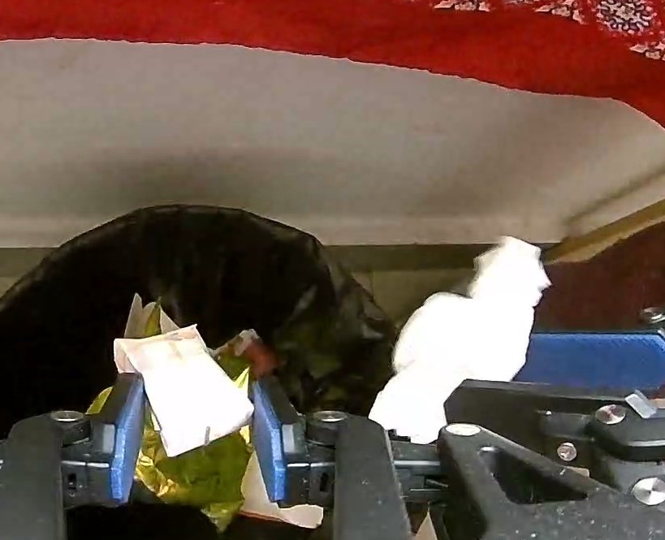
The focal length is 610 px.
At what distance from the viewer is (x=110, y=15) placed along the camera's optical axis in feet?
0.613

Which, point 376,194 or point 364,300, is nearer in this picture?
point 364,300

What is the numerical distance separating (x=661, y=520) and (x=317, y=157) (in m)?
0.379

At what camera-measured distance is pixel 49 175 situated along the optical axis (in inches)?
14.93

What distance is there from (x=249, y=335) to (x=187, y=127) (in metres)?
0.157

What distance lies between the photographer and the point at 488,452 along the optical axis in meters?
0.096

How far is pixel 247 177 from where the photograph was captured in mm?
439

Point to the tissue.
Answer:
[459, 332]

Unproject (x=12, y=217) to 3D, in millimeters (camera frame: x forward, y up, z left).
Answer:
(428, 41, 248)

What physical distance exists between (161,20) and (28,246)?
33.0cm

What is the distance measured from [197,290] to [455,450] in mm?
361

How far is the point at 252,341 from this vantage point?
0.429 metres

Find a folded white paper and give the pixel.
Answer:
(187, 390)

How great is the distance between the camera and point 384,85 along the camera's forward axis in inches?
13.85

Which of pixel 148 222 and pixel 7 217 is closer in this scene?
pixel 148 222

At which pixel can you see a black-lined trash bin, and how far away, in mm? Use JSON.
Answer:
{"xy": [44, 315], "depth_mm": 352}

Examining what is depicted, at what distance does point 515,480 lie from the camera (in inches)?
3.60

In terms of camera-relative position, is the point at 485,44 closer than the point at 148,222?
Yes

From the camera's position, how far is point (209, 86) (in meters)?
0.320

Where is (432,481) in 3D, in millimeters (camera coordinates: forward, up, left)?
(99, -36, -18)
